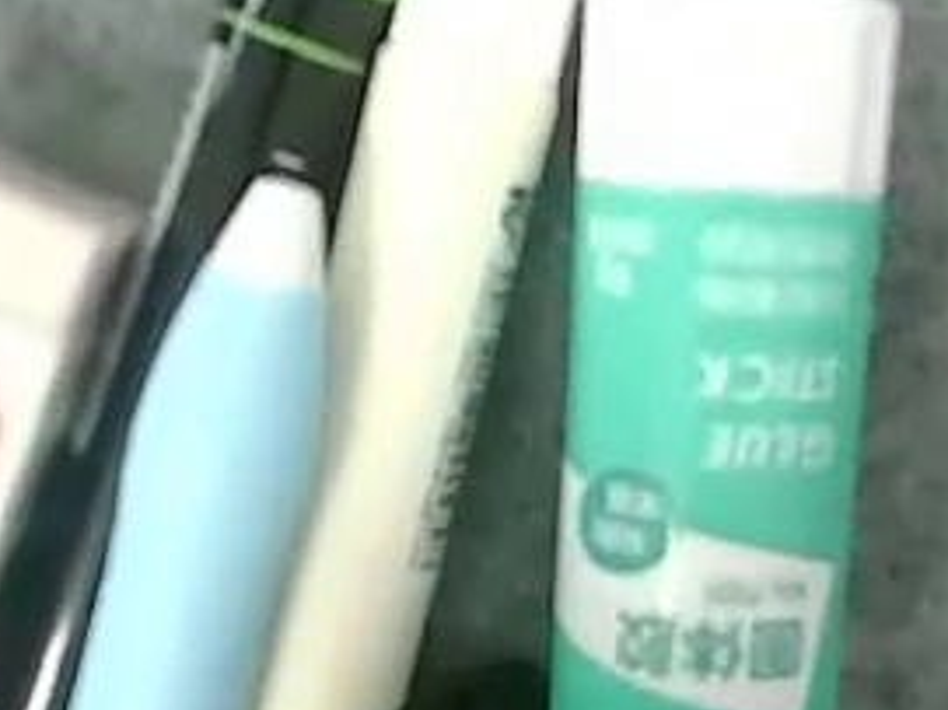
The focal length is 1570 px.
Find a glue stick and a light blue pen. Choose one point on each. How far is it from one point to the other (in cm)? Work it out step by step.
Glue stick: at (704, 683), depth: about 10.8 cm
Light blue pen: at (176, 575), depth: about 10.4 cm
Offset across the image: about 3.6 cm
Depth offset = 10.8 - 10.4 = 0.4 cm
Total distance = sqrt(offset across the image^2 + depth offset^2) = sqrt(3.6^2 + 0.4^2) = 3.6 cm
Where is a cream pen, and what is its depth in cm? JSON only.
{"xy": [425, 295], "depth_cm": 10.9}
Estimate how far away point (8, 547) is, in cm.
10.6
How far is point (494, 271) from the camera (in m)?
0.112
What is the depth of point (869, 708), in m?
0.125
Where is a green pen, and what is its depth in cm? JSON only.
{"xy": [285, 19], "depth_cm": 10.6}
